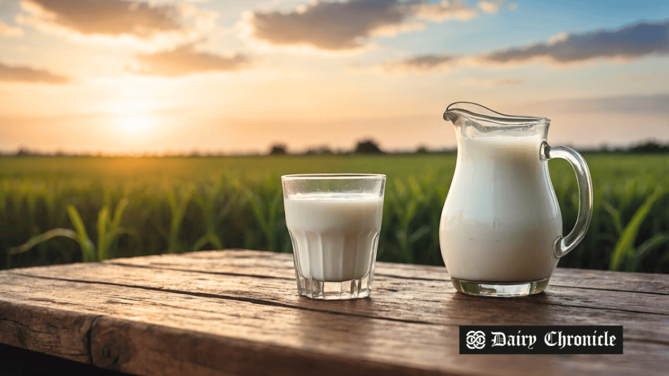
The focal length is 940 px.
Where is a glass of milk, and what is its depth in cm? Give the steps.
Location: (334, 232)
Edge pixels: (333, 173), (336, 298)
Apparent size = √((336 - 333)² + (298 - 173)²) = 125 px
Actual size ≈ 10.5 cm
Depth = focal length · actual size / apparent size = 940 · 10.5 / 125 = 79.0 cm
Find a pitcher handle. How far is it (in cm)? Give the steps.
Location: (583, 196)
Edge pixels: (569, 149), (576, 245)
Apparent size = √((576 - 569)² + (245 - 149)²) = 96 px
Actual size ≈ 8.2 cm
Depth = focal length · actual size / apparent size = 940 · 8.2 / 96 = 80.3 cm
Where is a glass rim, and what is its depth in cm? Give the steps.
Location: (333, 176)
Edge pixels: (281, 176), (385, 176)
Apparent size = 385 - 281 = 104 px
Actual size ≈ 8.8 cm
Depth = focal length · actual size / apparent size = 940 · 8.8 / 104 = 79.5 cm
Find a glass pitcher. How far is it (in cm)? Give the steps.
Location: (505, 205)
Edge pixels: (504, 115), (508, 296)
Apparent size = √((508 - 504)² + (296 - 115)²) = 181 px
Actual size ≈ 15.2 cm
Depth = focal length · actual size / apparent size = 940 · 15.2 / 181 = 78.9 cm
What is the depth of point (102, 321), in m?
0.710
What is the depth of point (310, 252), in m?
0.795
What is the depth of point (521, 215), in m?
0.779
